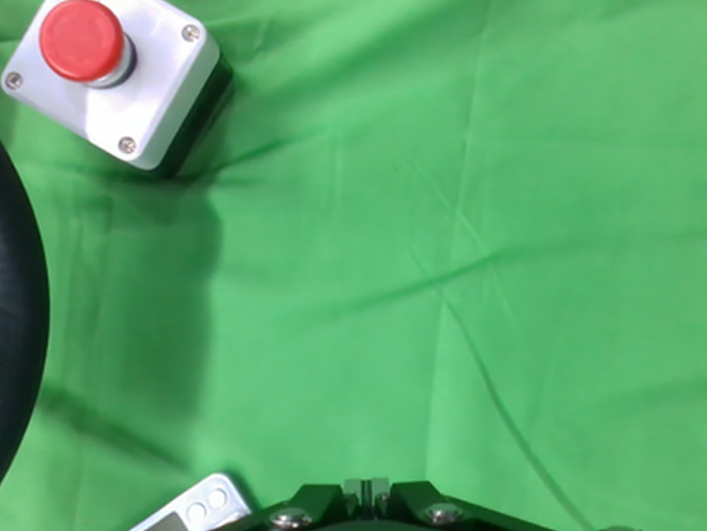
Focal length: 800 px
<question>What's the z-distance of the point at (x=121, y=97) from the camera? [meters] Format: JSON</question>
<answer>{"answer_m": 0.358}</answer>
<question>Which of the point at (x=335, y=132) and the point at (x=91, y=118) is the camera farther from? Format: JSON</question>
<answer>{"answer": "point at (x=335, y=132)"}</answer>
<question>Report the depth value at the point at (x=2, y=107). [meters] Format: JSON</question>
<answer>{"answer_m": 0.425}</answer>
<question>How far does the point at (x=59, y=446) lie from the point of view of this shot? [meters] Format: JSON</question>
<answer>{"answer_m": 0.421}</answer>
